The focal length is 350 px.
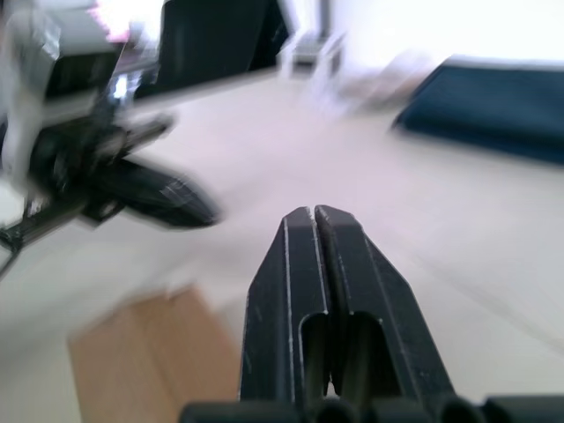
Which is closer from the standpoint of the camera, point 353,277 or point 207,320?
point 353,277

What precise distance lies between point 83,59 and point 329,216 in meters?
0.159

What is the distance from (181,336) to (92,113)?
140mm

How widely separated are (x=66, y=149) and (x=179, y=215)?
0.071 metres

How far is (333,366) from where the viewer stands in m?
0.065

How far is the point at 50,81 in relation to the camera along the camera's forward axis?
16.5 centimetres

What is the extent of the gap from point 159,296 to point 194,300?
2.0cm

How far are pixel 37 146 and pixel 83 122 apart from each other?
0.090ft

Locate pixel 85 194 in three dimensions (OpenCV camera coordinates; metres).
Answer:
(-0.117, -0.009, 0.205)

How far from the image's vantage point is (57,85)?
0.169 m

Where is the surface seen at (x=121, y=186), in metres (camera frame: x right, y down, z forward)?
(-0.095, -0.014, 0.204)

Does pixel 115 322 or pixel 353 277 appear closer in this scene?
pixel 353 277

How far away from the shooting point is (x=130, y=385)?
0.145 m

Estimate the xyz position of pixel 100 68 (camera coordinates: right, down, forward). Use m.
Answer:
(-0.096, -0.076, 0.183)

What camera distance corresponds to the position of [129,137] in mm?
220

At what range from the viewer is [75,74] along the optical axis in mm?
173

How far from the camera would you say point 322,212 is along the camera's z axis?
84mm

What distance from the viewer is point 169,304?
0.182m

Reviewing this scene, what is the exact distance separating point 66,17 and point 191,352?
169 mm

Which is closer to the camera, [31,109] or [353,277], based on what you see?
[353,277]

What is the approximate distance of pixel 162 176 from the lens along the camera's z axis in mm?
215
